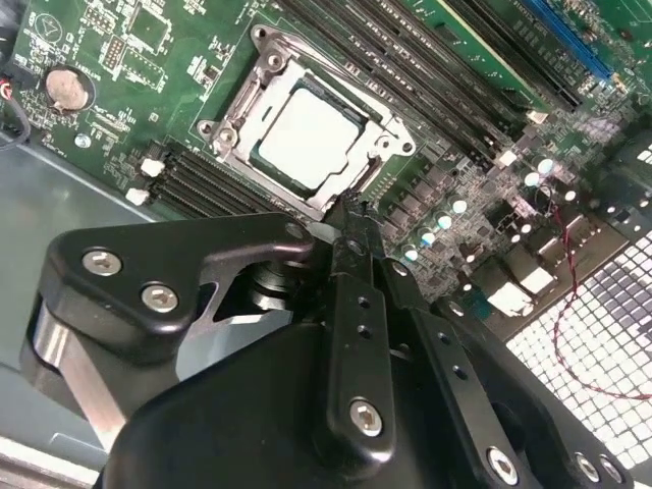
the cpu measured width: 42 millimeters
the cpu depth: 209 millimeters
